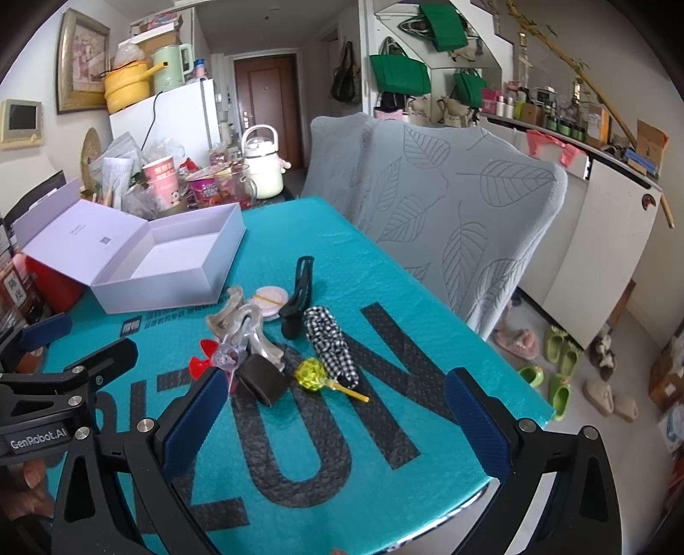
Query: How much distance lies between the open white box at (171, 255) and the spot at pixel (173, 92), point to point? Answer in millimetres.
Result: Around 915 mm
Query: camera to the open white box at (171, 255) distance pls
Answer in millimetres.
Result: Around 430 mm
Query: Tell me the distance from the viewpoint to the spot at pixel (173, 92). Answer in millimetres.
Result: Around 714 mm
